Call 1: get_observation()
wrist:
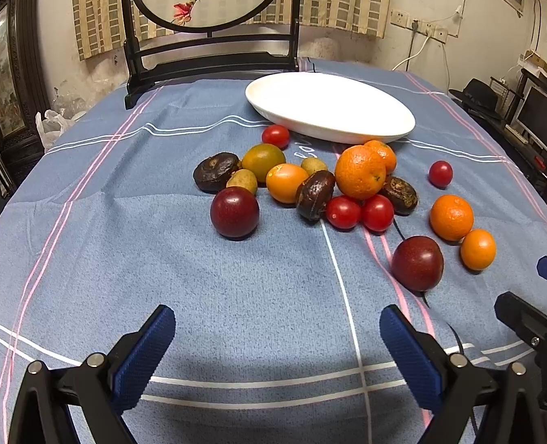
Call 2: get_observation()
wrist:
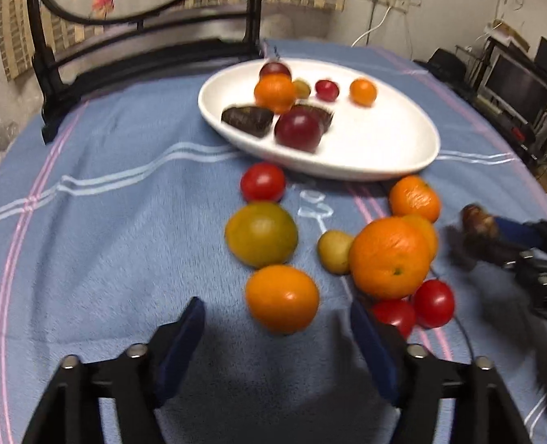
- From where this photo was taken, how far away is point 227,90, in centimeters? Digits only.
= 26.0
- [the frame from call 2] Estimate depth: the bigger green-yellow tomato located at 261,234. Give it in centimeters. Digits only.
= 12.9
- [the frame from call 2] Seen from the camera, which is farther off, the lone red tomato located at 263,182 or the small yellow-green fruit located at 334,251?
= lone red tomato
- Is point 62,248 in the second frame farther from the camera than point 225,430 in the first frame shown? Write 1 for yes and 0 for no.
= 1
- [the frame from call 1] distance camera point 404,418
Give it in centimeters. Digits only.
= 10.1
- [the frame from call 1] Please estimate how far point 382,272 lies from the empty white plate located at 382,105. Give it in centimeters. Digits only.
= 33.6
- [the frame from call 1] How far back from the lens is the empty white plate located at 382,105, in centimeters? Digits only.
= 37.5
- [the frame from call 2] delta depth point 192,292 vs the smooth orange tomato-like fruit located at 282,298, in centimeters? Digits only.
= 2.8
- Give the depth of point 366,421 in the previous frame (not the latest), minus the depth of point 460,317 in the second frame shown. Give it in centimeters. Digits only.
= -2.8
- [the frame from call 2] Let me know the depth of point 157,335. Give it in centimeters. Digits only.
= 7.7
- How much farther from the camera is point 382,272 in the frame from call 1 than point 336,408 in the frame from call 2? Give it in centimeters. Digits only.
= 7.0
